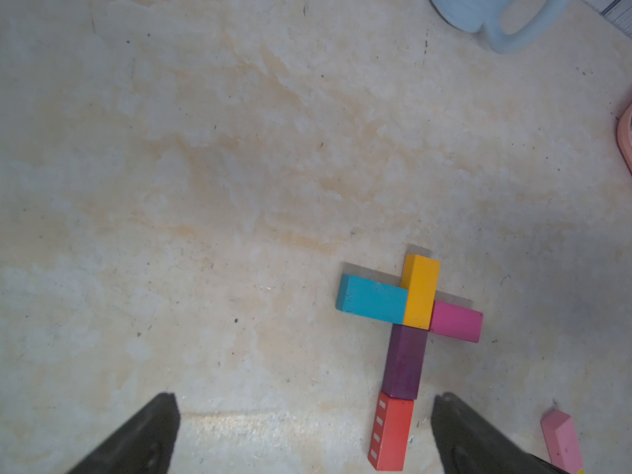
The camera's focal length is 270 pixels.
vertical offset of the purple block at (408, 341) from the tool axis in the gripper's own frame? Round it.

In gripper coordinates, the vertical correction needed to align with the purple block at (408, 341) is 9cm down.

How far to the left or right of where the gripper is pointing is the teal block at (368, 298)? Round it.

About 6cm right.

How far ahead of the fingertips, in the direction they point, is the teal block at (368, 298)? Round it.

12cm along the approach axis.

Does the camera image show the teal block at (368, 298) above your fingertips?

Yes.

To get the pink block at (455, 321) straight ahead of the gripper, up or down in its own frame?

In gripper coordinates, pointing straight at the pink block at (455, 321) requires the gripper to move down.

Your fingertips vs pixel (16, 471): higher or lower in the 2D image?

In the 2D image, the fingertips appear higher than pixel (16, 471).

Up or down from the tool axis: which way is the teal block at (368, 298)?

In the end effector's frame, pointing straight at the teal block at (368, 298) requires the gripper to move down.

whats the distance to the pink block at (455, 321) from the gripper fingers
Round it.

The fingertips are 21cm from the pink block at (455, 321).

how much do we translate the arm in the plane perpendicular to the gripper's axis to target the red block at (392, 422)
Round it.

Move the gripper 8cm right and 14cm down.

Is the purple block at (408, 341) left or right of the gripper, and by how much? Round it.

Something like 10cm right.

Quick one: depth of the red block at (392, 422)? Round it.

23cm or so.

